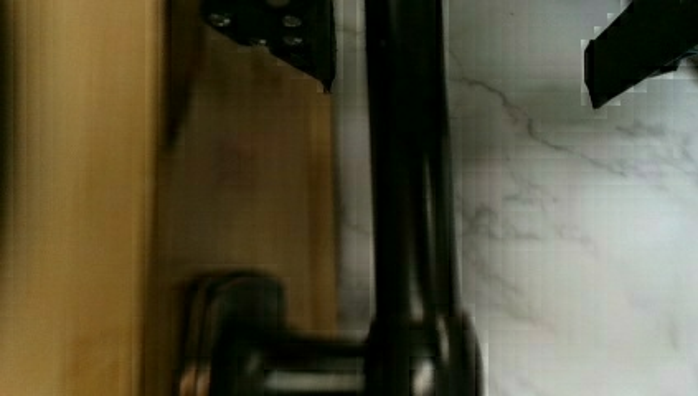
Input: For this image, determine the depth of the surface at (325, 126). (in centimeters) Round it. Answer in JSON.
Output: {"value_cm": 22}
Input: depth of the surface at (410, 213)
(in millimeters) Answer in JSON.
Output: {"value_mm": 126}
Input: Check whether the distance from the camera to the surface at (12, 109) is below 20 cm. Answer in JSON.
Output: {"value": true}
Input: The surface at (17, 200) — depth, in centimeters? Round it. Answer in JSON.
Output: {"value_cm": 10}
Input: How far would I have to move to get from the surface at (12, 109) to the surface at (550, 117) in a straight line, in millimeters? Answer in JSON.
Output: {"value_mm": 185}
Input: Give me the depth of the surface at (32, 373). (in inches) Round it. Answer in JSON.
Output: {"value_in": 4}
